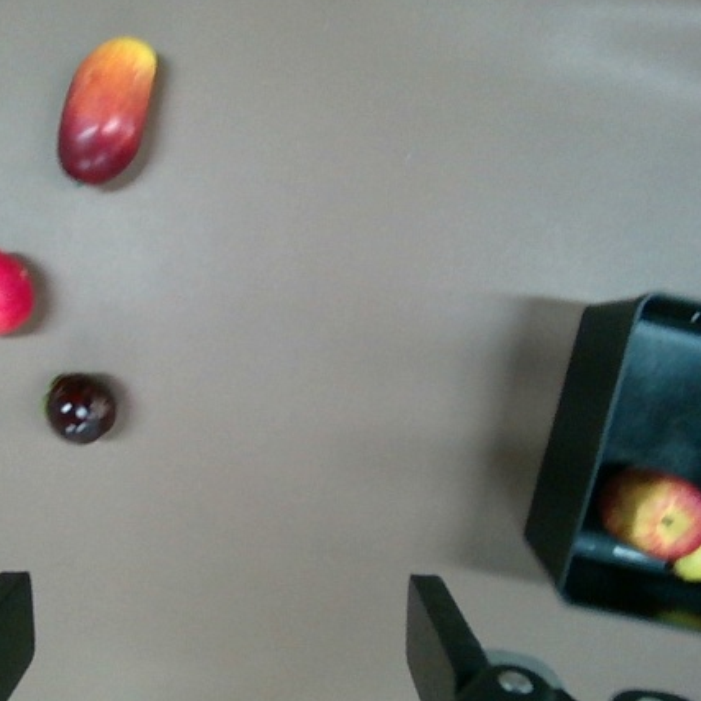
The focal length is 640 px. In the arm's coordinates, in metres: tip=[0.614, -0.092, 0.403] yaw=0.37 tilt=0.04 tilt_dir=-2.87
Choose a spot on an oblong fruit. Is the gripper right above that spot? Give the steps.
Oblong fruit: pixel (110, 89)
Going straight down, the gripper lands at: (269, 397)
Error right in the picture ~ -0.117 m
Error up in the picture ~ 0.252 m
Picture right, in the arm's axes = (cos(yaw), sin(yaw)) = (cos(0.37), sin(0.37)) = (0.932, 0.362)
Picture up, in the arm's axes = (-sin(yaw), cos(yaw)) = (-0.362, 0.932)
Move = error right * picture right + error up * picture up = -0.117 * (0.932, 0.362) + 0.252 * (-0.362, 0.932) = (-0.200, 0.193) m
Goal = tip + move = (0.614, -0.092) + (-0.200, 0.193) = (0.414, 0.101) m
Length of the move = sqrt((-0.200)**2 + 0.193**2) = 0.278 m
Lined up (within 0.02 m)? 0.278 >= 0.02, so no
